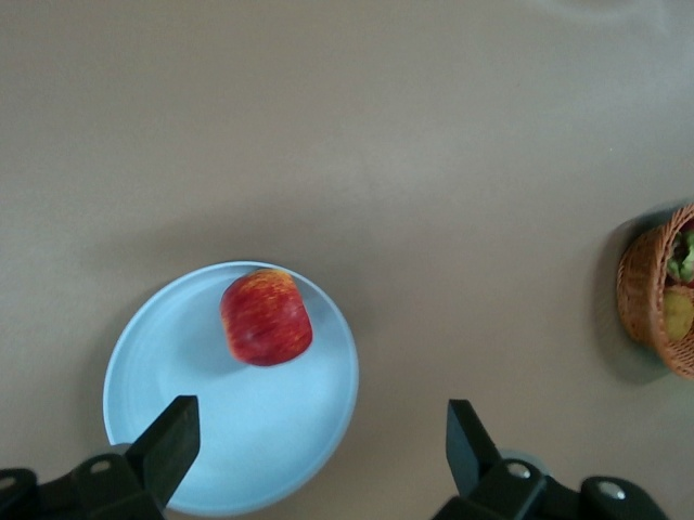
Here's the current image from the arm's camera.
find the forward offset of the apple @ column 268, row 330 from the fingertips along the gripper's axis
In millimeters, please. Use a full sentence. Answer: Projected onto the approach axis, the distance from the fingertips to the apple @ column 268, row 330 comes to 131 mm.
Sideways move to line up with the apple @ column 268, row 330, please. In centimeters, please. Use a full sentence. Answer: The left-right offset of the apple @ column 268, row 330 with respect to the end effector is 4.7 cm left.
